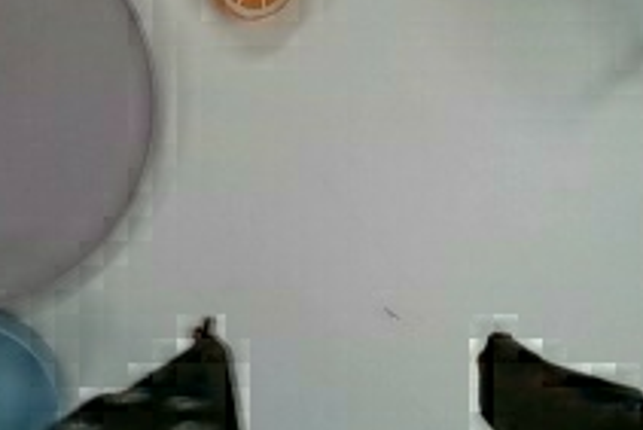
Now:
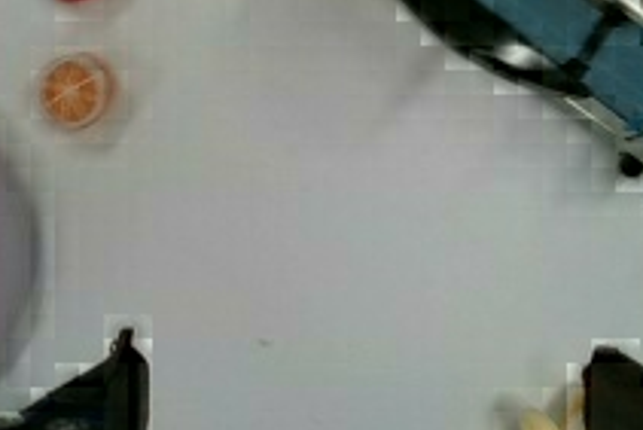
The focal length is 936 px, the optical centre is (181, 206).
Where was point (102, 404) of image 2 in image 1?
on the gripper
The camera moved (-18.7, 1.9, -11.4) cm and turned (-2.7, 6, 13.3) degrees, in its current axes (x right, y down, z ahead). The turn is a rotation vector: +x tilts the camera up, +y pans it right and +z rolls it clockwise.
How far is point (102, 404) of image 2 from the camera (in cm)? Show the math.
Same point in image 1: it moves with the camera, so can't triangulate
Depth ≈ 12.9 cm
